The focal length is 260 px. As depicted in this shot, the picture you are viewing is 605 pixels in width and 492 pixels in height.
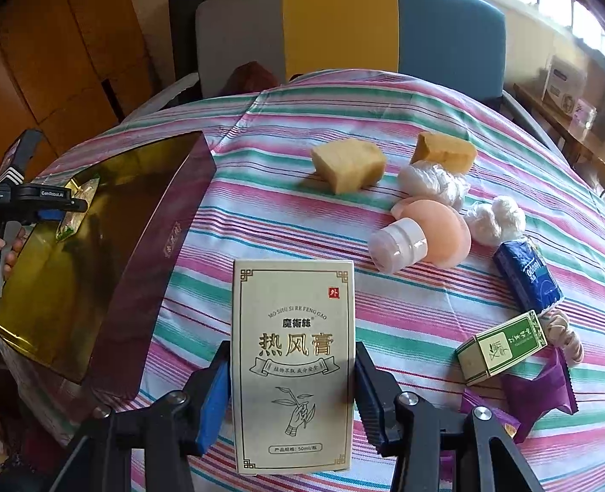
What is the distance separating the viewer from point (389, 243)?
0.182 meters

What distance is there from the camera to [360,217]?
24.0 centimetres

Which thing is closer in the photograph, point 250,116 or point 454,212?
point 454,212

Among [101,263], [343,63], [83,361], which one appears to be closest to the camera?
[83,361]

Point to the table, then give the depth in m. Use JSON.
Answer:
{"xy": [293, 219], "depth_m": 0.241}

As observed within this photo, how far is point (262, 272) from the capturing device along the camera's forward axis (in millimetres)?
111

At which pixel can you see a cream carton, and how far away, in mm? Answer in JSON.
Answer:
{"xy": [293, 363], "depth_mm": 97}

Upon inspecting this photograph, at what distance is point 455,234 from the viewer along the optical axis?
18.4 cm

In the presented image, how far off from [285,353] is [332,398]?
27 mm

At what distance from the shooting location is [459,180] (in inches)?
8.73

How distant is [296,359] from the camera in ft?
0.319

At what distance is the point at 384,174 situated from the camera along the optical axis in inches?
10.95

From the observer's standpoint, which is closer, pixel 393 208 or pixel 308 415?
pixel 308 415

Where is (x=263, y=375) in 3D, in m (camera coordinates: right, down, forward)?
(-0.015, 0.051, 0.095)

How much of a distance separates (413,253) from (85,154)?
30.24 inches

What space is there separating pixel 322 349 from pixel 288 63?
0.952 metres

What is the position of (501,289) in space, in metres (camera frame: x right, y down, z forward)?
(0.179, 0.032, 0.184)

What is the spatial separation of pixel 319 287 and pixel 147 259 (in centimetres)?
13.8

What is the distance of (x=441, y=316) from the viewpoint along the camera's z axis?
0.175 metres
